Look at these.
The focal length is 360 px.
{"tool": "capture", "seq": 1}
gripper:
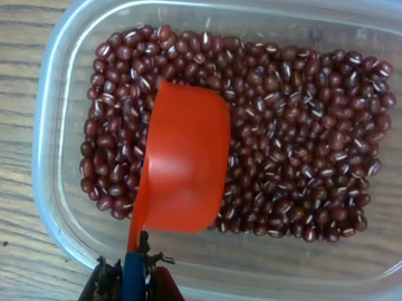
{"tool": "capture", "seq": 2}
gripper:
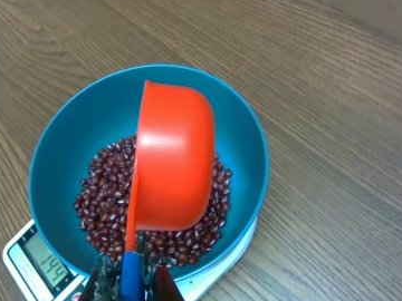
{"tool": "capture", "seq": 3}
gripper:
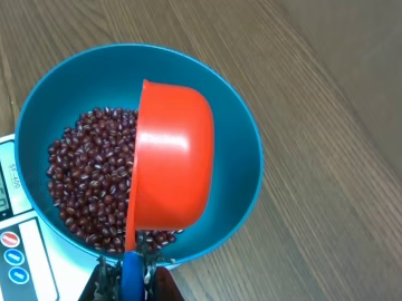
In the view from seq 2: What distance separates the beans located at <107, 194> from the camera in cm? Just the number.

28

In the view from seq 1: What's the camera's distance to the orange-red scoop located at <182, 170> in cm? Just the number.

13

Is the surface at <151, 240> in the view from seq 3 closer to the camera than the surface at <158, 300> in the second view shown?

no

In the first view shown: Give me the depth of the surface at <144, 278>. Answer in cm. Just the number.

8

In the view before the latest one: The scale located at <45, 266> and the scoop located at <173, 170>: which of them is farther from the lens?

scale

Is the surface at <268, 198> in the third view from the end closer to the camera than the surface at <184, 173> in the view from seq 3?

no

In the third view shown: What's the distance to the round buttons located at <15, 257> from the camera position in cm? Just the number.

25

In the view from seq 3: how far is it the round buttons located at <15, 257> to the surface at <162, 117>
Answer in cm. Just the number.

20

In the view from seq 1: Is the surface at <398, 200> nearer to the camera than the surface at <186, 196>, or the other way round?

surface at <186, 196>

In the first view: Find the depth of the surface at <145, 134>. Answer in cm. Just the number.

16

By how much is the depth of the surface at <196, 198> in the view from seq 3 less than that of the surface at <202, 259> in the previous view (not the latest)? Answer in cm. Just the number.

13

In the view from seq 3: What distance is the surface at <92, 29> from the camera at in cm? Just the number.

40

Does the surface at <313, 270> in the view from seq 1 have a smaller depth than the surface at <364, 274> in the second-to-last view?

yes

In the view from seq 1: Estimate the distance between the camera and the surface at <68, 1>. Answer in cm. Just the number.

19

